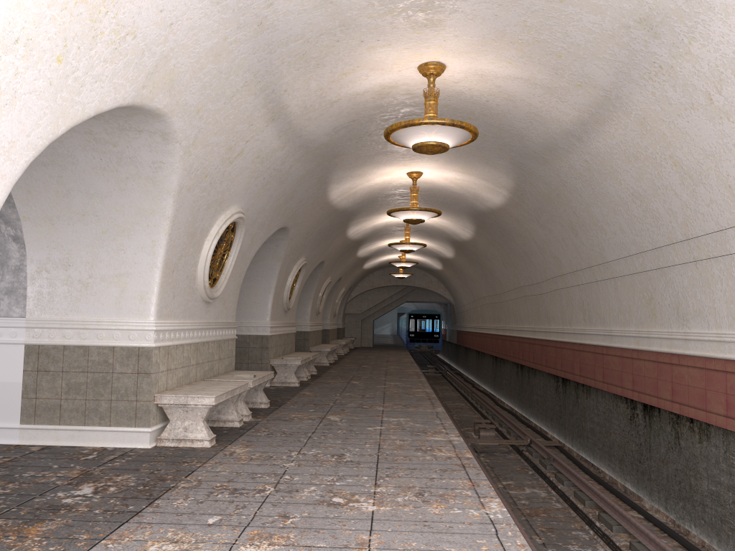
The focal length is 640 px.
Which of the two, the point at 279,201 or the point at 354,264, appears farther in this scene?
the point at 354,264

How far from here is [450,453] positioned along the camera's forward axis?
6.20 m

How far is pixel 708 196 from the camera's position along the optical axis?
19.5 ft

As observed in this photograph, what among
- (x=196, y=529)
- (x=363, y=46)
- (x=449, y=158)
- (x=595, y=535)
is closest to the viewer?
(x=196, y=529)

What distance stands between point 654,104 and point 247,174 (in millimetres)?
4376

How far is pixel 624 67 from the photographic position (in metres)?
5.60

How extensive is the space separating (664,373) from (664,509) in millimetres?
1694

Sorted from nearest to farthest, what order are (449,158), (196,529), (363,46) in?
(196,529), (363,46), (449,158)

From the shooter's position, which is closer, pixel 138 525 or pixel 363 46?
pixel 138 525

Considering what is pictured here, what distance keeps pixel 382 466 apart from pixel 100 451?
8.71ft

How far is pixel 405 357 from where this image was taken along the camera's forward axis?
23297 mm

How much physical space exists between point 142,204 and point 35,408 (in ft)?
7.46

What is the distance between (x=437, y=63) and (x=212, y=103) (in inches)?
98.7

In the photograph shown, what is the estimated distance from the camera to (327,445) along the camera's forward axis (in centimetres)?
644

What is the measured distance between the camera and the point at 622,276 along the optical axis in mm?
8687

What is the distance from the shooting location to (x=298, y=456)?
19.4 feet

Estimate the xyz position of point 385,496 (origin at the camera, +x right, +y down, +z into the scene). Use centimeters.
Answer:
(13, 160, 460)

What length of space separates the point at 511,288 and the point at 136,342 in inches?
460

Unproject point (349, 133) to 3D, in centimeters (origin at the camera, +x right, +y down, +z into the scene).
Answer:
(-25, -192, 861)

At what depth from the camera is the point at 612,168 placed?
24.1ft

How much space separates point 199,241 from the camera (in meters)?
7.15

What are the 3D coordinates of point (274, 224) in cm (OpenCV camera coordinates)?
(-146, -81, 1001)

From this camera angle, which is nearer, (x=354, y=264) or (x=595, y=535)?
(x=595, y=535)
